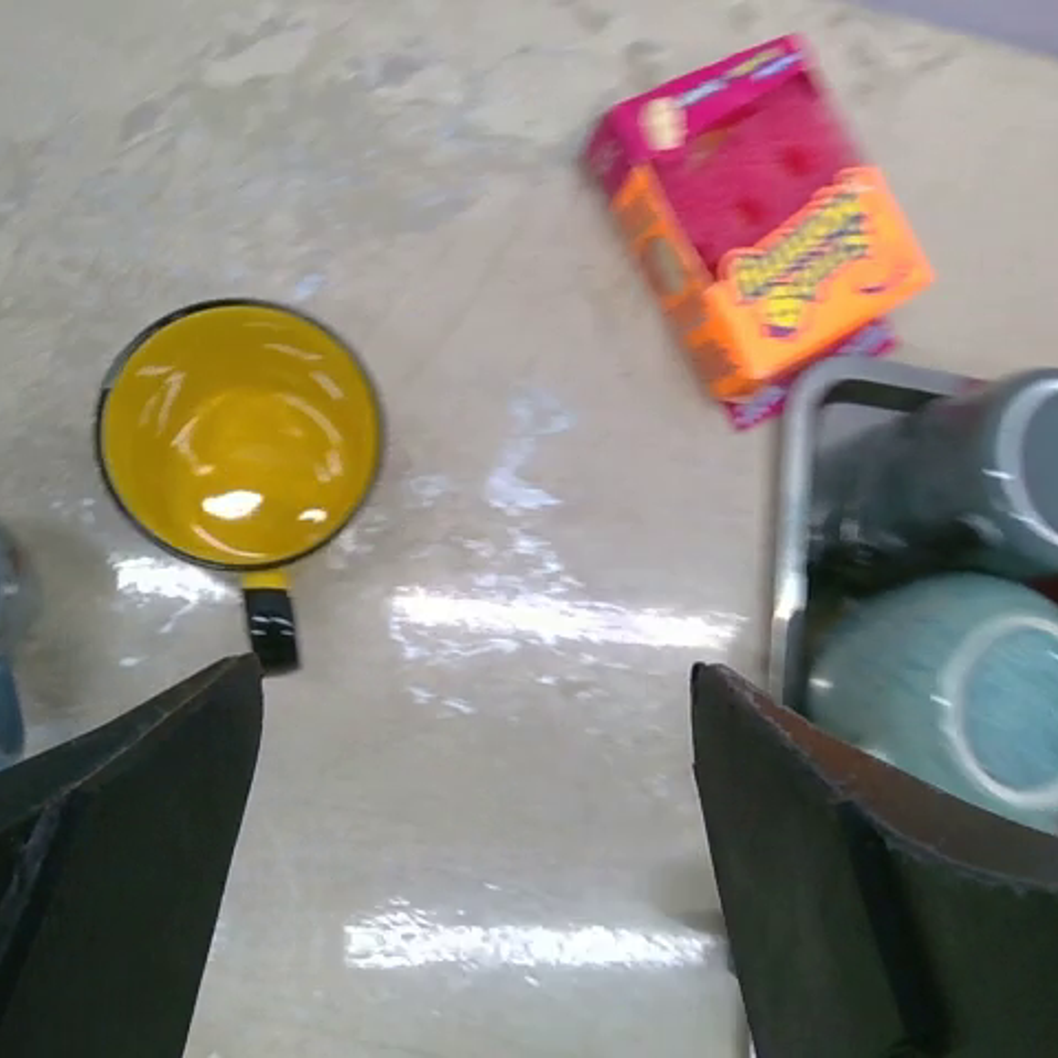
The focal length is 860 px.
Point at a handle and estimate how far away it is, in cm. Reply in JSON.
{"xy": [265, 589], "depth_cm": 27.5}
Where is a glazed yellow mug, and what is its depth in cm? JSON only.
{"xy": [239, 419], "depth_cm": 34.7}
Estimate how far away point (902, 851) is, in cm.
7.1
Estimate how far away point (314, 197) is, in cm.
37.2
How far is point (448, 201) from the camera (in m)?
0.39
